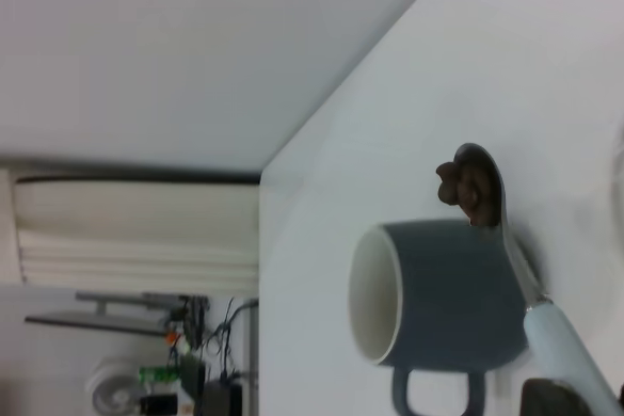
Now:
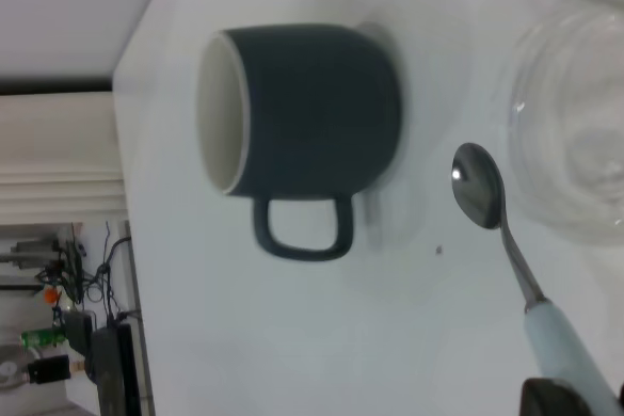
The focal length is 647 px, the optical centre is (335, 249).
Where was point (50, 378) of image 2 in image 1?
[158, 413]
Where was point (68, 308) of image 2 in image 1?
[185, 352]
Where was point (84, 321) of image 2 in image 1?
[199, 370]
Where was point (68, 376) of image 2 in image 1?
[175, 413]
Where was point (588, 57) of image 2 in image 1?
out of view
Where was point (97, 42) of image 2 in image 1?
[255, 144]
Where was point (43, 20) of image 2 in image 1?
[213, 126]
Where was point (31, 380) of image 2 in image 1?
[141, 412]
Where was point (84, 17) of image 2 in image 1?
[248, 126]
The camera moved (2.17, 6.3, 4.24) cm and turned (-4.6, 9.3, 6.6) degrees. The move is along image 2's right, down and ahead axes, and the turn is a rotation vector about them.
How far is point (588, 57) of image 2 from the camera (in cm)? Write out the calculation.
In image 1: out of view, so can't triangulate
Depth: about 24.0 cm
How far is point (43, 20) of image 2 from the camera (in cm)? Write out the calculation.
In image 1: (213, 126)
Lens distortion: small
With the camera's turn undone = (213, 126) rotated by (4.6, -9.3, -6.6) degrees = (79, 86)
Parallax in y = 86 - 20 = 66 px
Pixels from centre = 86 - 249 = -163 px
Depth = (focal length * move down - pixels from centre * move ahead) / parallax = (647 * 6.3 - (-163) * 4.24) / 66 = (4076.1 - (-691.12)) / 66 = 4767.22 / 66 = 72.2 cm
